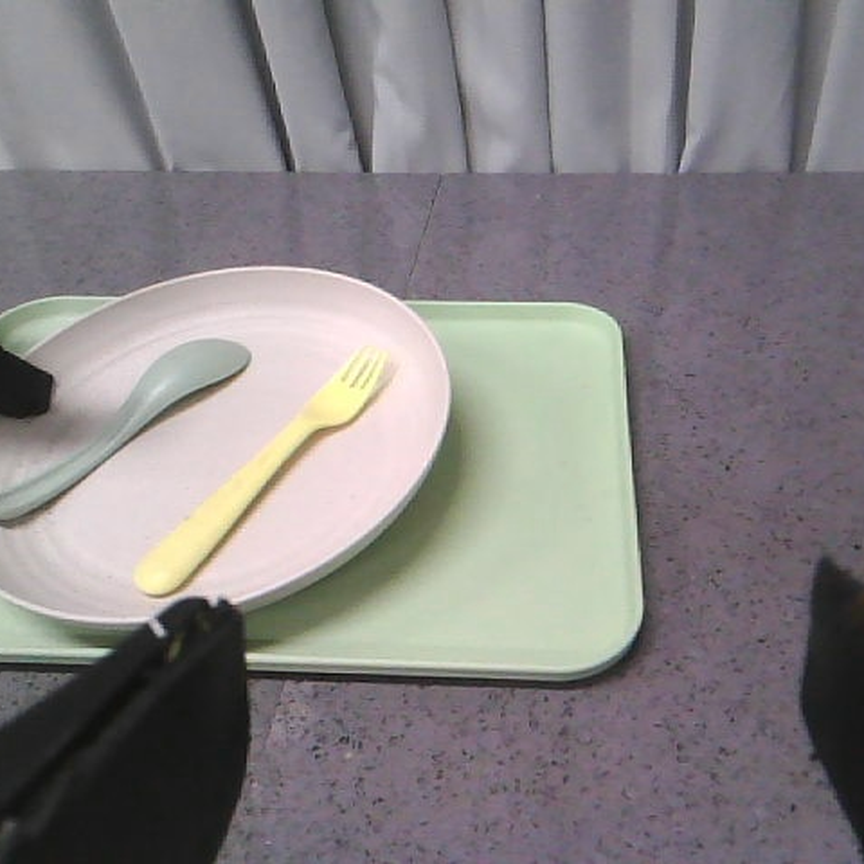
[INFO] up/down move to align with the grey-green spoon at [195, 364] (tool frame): 7.7 centimeters down
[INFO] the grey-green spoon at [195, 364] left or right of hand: left
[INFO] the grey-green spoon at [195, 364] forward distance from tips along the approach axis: 36.9 centimeters
